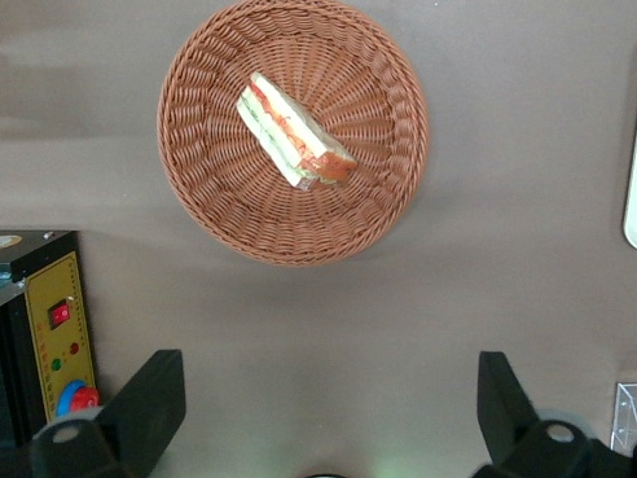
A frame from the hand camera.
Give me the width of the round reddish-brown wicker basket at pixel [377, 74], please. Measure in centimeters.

29.0

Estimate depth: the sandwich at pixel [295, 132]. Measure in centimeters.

48.9

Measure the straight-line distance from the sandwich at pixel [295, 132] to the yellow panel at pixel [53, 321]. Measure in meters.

0.364

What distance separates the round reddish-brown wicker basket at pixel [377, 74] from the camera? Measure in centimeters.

56.1

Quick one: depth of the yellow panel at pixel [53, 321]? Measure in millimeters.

571

